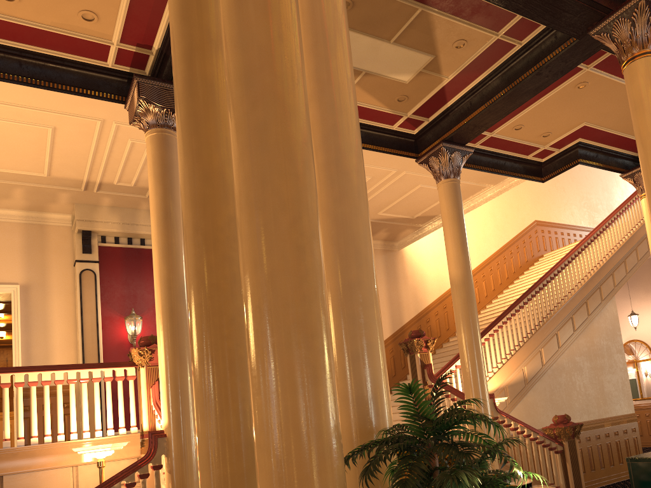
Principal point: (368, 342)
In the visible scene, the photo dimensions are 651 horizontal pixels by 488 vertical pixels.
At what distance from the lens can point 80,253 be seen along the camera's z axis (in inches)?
392

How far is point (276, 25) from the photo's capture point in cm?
231

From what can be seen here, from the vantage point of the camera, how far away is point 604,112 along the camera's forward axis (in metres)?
8.65

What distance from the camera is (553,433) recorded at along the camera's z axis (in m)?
8.99

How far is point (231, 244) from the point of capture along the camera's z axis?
293cm

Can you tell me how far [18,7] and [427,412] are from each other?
569cm

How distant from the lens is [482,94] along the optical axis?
752 cm

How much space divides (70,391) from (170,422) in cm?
162

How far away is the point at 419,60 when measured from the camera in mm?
6797

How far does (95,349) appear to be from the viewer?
386 inches

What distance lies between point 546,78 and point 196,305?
602 cm

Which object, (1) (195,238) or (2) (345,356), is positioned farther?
(2) (345,356)

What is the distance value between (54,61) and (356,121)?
4424 mm

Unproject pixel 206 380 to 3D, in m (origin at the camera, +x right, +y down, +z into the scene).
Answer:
(-0.82, 0.19, 2.80)

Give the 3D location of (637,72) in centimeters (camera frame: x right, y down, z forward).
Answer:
(279, -285, 582)

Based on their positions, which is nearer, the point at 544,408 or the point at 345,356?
the point at 345,356

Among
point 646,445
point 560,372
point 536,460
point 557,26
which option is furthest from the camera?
point 646,445

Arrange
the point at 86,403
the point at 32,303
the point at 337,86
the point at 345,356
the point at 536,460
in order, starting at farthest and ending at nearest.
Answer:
the point at 32,303 → the point at 536,460 → the point at 86,403 → the point at 337,86 → the point at 345,356

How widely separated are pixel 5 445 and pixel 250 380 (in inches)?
207

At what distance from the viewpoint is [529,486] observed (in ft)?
25.4

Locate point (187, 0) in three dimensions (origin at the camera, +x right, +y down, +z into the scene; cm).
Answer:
(-104, -191, 308)

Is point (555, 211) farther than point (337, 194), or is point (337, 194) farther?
point (555, 211)

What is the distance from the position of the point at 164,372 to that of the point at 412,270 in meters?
9.50
